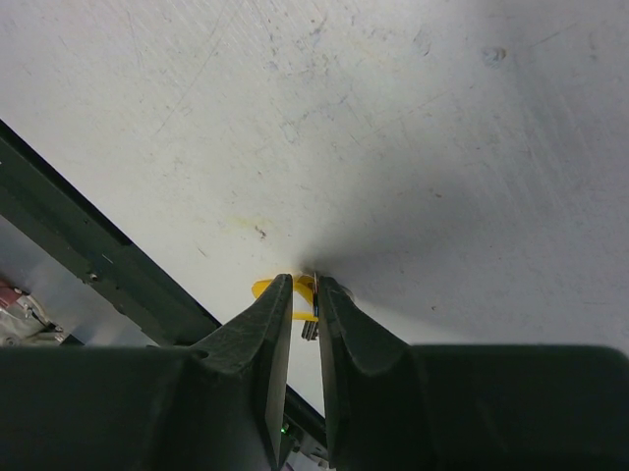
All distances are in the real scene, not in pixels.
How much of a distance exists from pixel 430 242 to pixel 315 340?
0.106m

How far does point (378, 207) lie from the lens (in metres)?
0.111

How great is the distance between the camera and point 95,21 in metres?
0.111

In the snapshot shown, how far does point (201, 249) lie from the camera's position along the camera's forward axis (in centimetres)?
18.5

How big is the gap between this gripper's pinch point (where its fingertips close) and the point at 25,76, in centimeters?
13.7

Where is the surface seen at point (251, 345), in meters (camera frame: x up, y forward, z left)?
(-0.022, 0.078, 0.012)

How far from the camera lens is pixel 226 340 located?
0.082 meters

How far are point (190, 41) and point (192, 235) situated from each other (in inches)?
3.84

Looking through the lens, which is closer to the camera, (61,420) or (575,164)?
(61,420)

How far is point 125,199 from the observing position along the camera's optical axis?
7.33 inches

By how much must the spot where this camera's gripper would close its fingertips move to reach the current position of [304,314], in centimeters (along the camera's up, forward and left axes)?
(-1.7, 2.4, 0.1)

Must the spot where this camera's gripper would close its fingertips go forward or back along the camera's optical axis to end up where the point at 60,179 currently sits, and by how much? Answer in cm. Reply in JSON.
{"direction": "forward", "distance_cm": 6.9}

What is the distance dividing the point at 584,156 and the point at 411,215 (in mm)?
43

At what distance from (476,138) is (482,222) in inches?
0.95

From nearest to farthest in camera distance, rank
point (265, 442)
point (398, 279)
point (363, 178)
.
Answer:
point (265, 442)
point (363, 178)
point (398, 279)

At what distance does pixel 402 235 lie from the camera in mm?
115

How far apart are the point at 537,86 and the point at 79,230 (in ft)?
0.879

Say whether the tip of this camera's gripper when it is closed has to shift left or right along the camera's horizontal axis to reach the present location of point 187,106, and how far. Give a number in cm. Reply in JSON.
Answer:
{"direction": "left", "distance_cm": 3.6}

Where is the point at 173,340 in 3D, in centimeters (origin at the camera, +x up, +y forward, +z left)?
(-9.4, 34.0, 12.2)

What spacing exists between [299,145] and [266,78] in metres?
0.020

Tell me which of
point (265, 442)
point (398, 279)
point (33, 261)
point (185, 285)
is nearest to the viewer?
point (265, 442)

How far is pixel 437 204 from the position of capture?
101 mm

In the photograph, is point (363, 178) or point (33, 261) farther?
point (33, 261)

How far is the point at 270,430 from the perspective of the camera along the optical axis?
0.077m

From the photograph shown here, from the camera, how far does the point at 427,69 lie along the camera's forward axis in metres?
0.078

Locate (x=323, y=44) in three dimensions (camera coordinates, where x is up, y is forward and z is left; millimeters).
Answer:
(42, 84, -3)

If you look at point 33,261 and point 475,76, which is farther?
point 33,261
